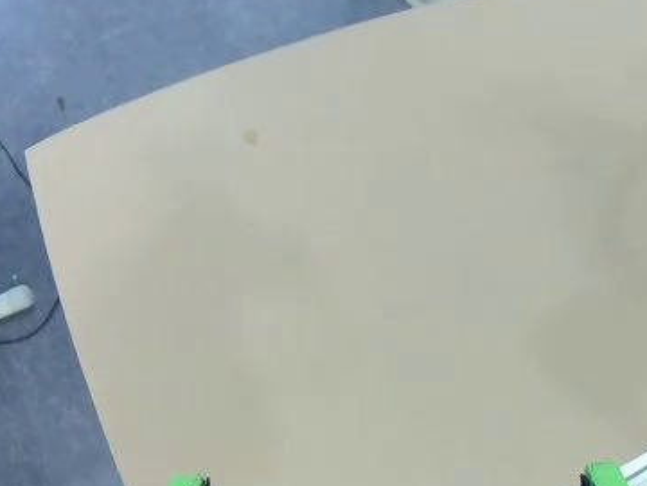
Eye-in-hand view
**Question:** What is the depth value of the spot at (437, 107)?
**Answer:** 0.750 meters

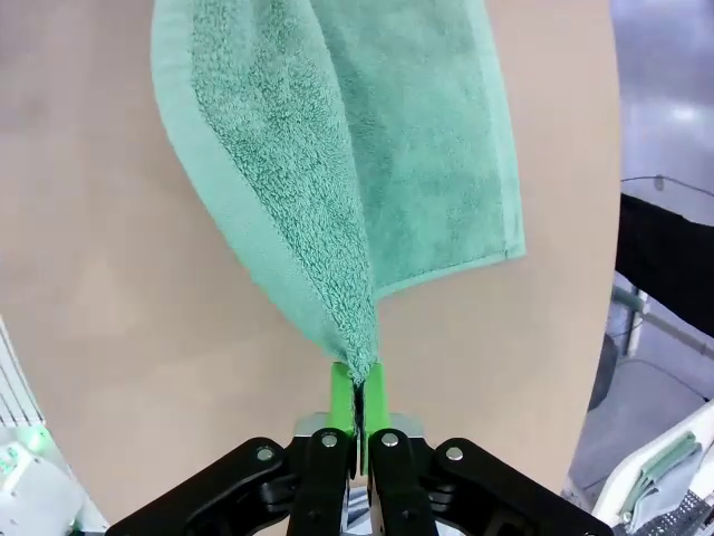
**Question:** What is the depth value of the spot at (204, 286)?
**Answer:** 0.286 meters

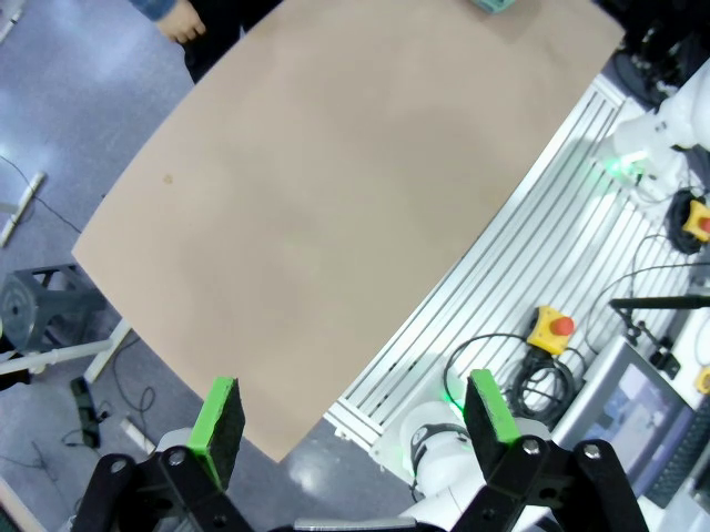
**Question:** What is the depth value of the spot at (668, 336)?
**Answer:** 0.763 meters

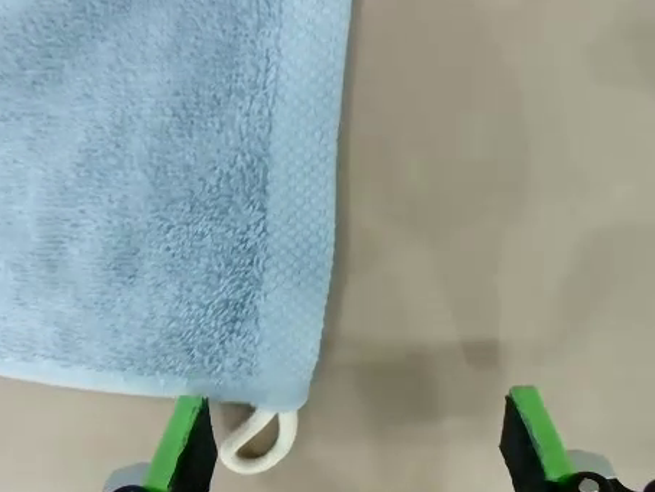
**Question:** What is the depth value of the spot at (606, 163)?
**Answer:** 0.135 meters

